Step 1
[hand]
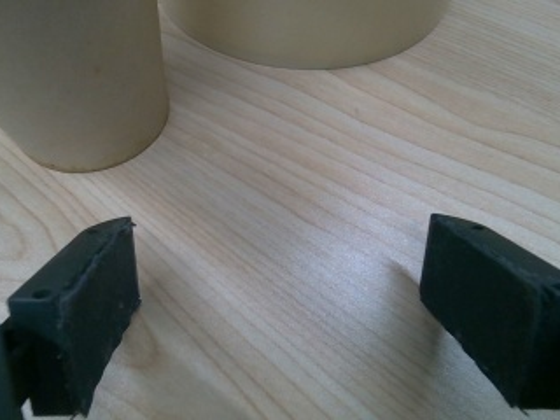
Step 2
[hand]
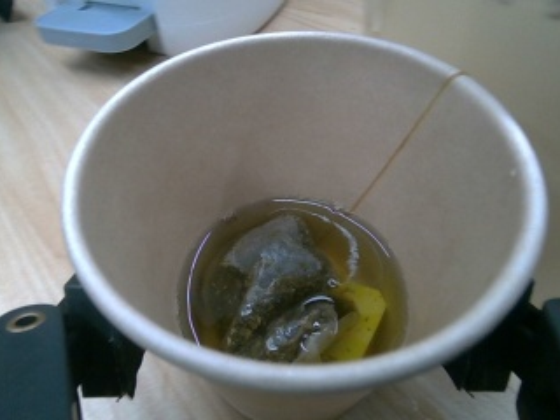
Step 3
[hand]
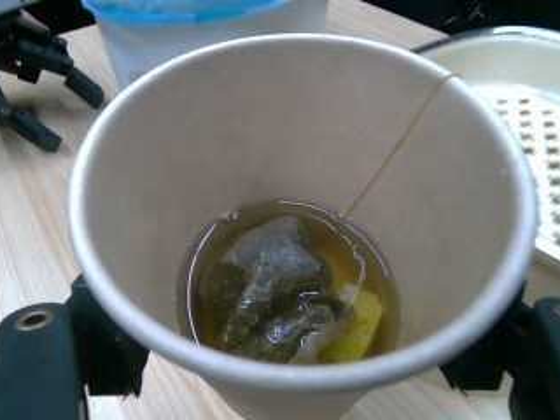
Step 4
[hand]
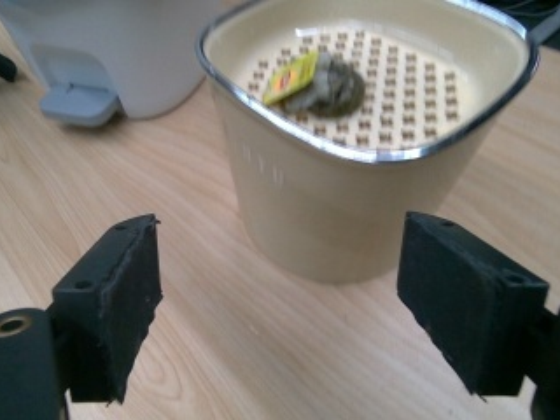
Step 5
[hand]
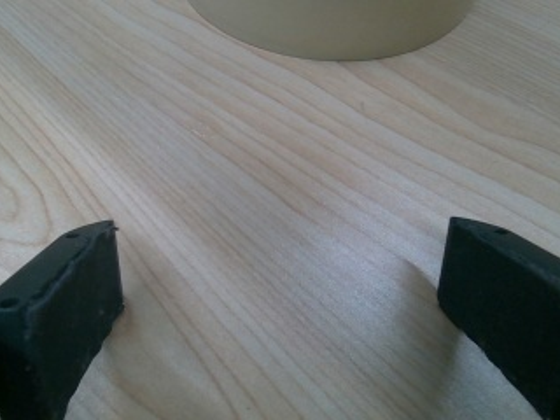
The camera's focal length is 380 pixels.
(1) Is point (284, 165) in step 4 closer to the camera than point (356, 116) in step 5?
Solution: No.
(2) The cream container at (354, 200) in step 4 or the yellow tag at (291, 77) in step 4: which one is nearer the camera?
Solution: cream container
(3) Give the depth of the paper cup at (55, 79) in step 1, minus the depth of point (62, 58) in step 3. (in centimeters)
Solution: -26.9
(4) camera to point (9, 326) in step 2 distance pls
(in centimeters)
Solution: 5.9
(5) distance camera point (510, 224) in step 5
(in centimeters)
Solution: 11.7
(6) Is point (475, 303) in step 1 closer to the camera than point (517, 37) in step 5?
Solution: Yes.
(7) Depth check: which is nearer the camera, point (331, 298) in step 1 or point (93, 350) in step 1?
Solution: point (93, 350) in step 1
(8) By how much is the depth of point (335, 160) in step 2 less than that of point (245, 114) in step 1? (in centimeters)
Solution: 2.5
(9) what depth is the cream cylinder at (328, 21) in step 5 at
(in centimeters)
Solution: 13.2
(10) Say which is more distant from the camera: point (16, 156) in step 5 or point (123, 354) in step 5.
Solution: point (16, 156) in step 5
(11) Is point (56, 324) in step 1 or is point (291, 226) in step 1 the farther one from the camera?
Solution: point (291, 226) in step 1
